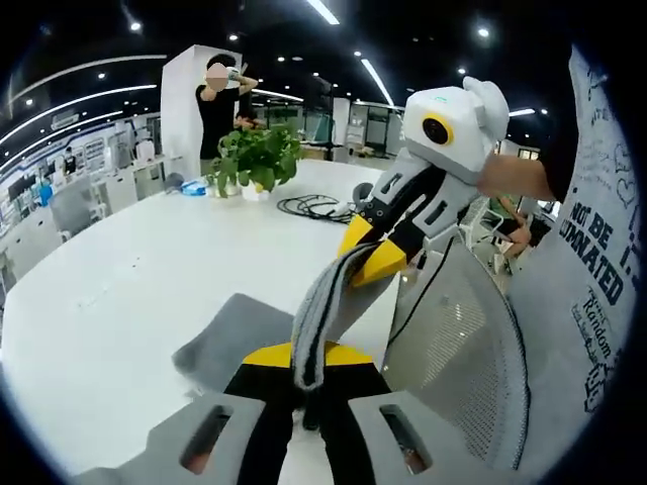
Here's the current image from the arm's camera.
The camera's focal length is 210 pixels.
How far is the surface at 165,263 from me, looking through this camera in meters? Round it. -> about 0.44 m
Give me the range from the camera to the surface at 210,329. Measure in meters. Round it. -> about 0.30 m
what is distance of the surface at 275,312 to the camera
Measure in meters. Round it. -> about 0.36 m
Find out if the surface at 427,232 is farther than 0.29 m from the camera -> no
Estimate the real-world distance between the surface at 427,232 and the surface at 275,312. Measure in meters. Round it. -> about 0.29 m
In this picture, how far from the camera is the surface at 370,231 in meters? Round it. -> about 0.17 m
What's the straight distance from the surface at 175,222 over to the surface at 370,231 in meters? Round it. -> about 0.70 m
